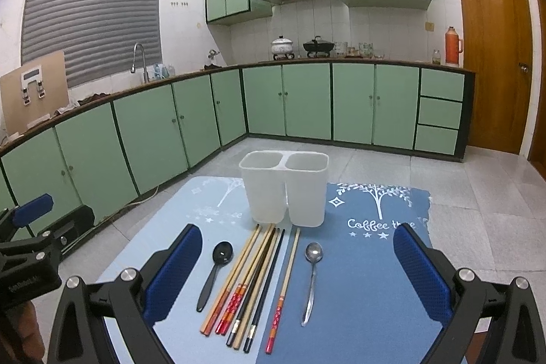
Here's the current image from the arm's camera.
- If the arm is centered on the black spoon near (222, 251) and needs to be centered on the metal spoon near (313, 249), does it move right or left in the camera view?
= right
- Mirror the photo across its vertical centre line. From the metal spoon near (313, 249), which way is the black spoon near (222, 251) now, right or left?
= right
